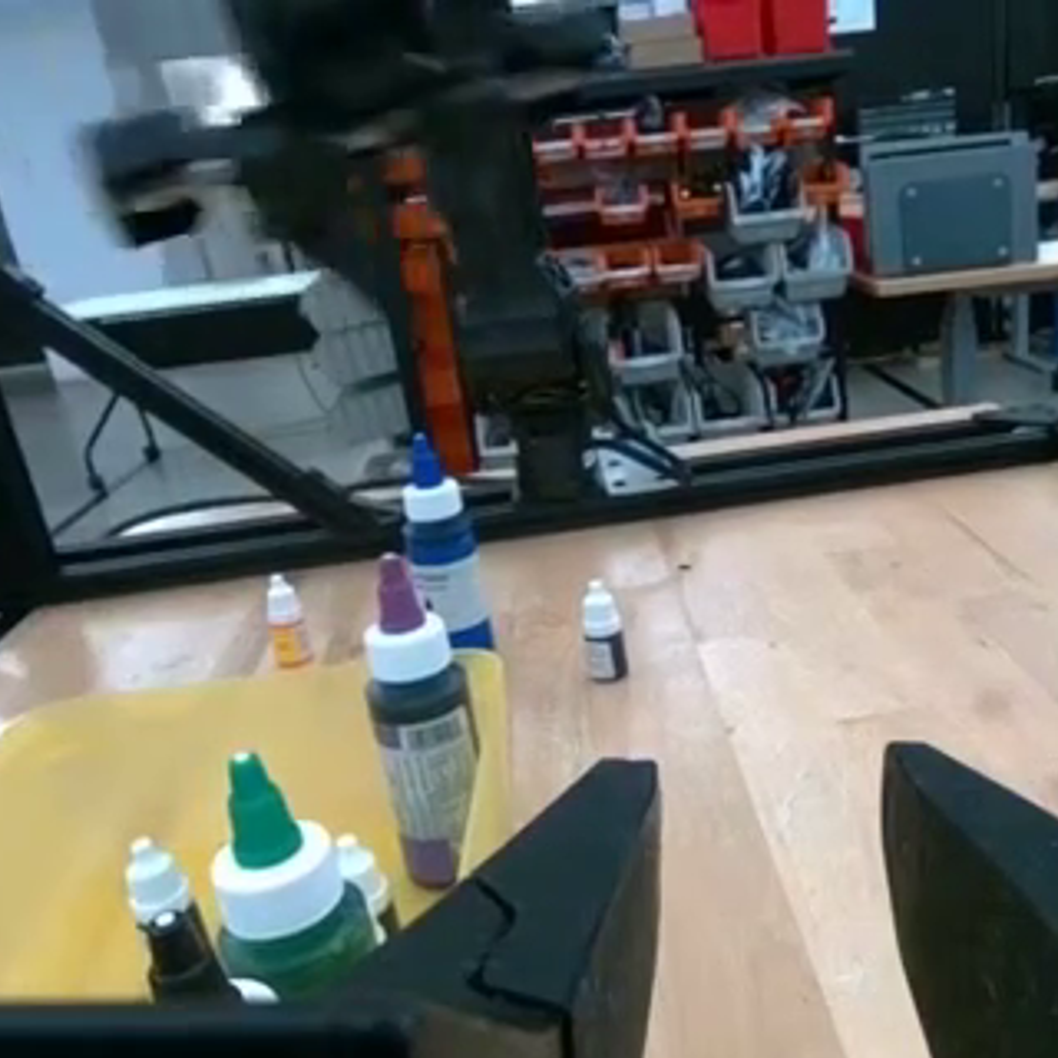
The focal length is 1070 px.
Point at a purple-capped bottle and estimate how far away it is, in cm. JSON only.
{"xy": [418, 679], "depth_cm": 35.0}
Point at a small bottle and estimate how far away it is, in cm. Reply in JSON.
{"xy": [302, 930], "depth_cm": 24.2}
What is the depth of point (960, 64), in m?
3.524
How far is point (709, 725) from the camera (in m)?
0.472
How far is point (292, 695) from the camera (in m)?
0.413
